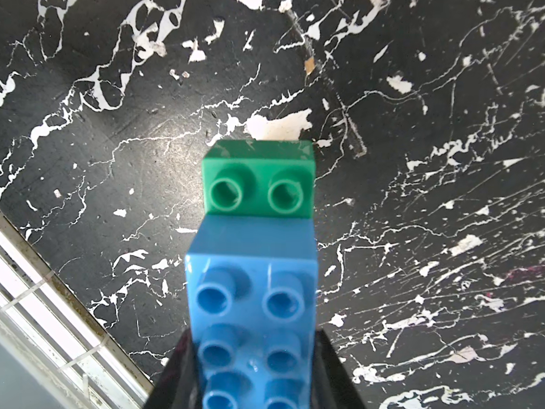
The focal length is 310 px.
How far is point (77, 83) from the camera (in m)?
0.201
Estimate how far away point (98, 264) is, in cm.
24.9
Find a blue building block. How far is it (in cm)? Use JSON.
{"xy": [250, 261], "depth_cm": 7.3}
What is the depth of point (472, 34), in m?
0.168
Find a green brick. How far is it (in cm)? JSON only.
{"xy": [257, 174], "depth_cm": 8.7}
